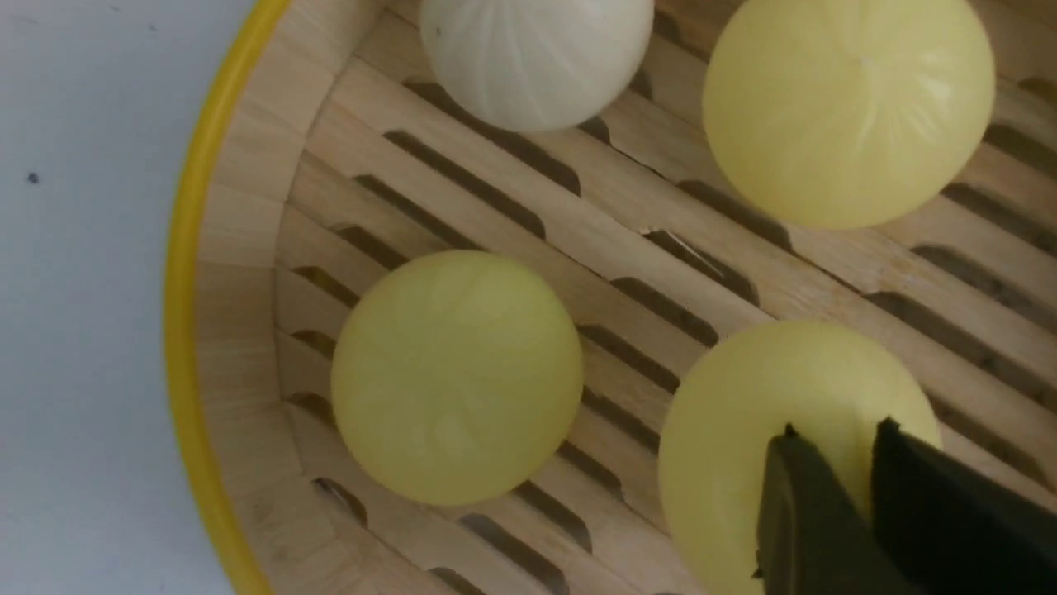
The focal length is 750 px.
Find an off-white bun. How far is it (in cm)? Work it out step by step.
Pixel: (537, 57)
Opposite edges: (430, 66), (638, 66)
Apparent size = 638 - 430 = 208 px
Physical size ~ 4.6 cm
Depth = focal length * physical size / apparent size = 750 * 4.6 / 208 = 16.6 cm
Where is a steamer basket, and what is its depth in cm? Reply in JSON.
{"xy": [178, 273], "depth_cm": 16.3}
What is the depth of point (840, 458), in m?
0.112
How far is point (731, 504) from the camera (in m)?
0.129
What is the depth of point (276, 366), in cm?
19.0
